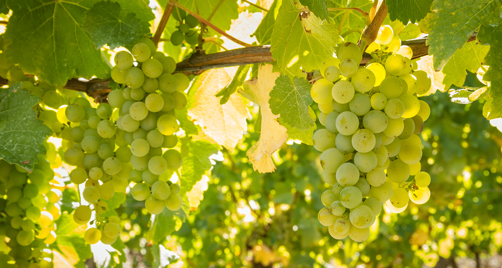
**Check if the green leaf at (292, 101) is closer to camera than the small grape bunch at (184, 28). Yes or no?**
yes

**Check if the yellowing leaf at (268, 120) is closer to camera than point (314, 64). Yes or no?**
no

**Check if point (500, 100) is closer to camera than point (12, 226). Yes or no?**
yes

**Check if the grape bunch at (369, 137) is closer to camera than point (221, 138). Yes or no?**
yes

